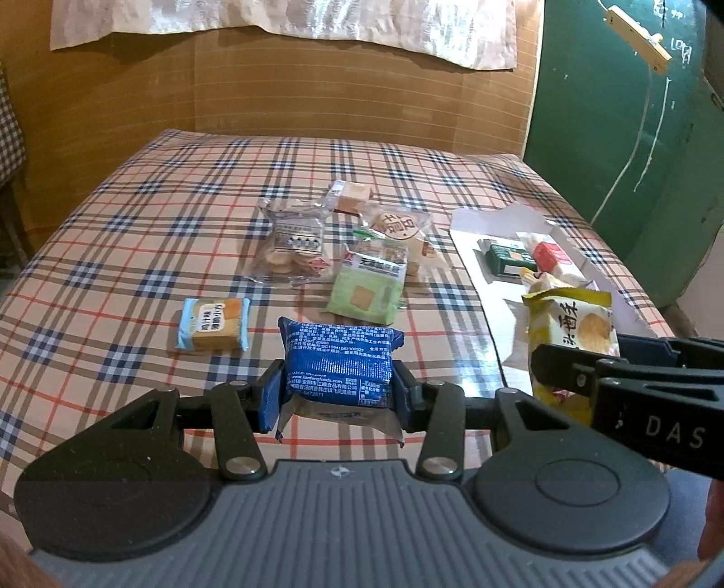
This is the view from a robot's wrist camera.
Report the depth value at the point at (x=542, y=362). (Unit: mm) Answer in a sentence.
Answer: The point at (x=542, y=362) sits 134 mm from the camera.
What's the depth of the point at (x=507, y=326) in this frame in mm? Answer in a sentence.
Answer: From the viewpoint of this photo, the point at (x=507, y=326) is 303 mm away.
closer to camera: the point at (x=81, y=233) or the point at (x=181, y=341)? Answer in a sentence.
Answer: Of the point at (x=81, y=233) and the point at (x=181, y=341), the shallower in depth is the point at (x=181, y=341).
